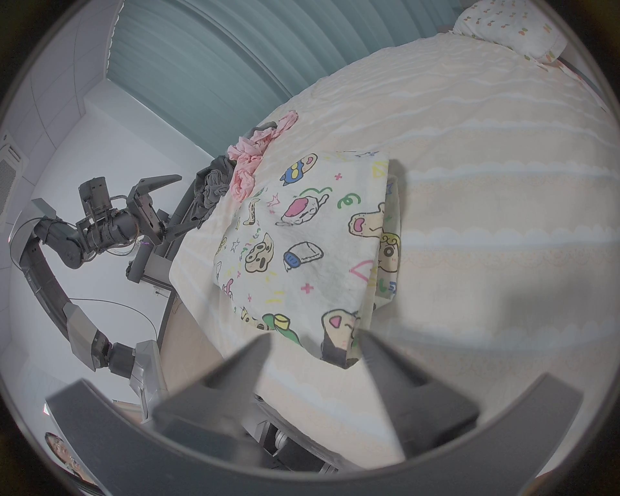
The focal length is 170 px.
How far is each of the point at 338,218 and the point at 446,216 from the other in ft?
0.33

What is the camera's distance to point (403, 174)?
0.531 ft

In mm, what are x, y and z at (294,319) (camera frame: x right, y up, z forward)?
(-11, -55, 123)

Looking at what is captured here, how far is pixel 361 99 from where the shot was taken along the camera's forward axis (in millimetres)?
302

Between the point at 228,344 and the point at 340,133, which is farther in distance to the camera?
the point at 340,133

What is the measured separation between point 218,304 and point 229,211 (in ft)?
1.01

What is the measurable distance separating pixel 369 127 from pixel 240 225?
27.3 cm

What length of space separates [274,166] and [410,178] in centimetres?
34.6

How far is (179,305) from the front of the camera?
6.305 ft

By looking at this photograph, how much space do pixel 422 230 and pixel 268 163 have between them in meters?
0.45

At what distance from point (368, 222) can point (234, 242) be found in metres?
0.21

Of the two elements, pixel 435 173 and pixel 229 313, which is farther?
pixel 229 313

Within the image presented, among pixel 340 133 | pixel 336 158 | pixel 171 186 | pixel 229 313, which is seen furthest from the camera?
pixel 171 186

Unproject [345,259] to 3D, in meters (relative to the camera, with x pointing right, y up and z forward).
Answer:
(0.029, -0.009, 0.133)

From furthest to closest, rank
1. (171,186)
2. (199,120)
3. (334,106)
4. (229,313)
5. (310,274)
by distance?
1. (171,186)
2. (199,120)
3. (334,106)
4. (229,313)
5. (310,274)

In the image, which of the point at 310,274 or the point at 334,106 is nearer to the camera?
the point at 310,274

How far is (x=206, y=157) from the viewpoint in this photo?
2074mm

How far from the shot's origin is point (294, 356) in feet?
0.49

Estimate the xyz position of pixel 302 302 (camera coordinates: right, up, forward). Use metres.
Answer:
(-0.006, -0.042, 0.128)

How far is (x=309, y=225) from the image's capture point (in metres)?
0.17

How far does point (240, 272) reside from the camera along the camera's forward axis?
0.20m

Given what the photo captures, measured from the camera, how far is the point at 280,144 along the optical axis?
0.49m

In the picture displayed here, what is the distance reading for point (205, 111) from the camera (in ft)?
4.57
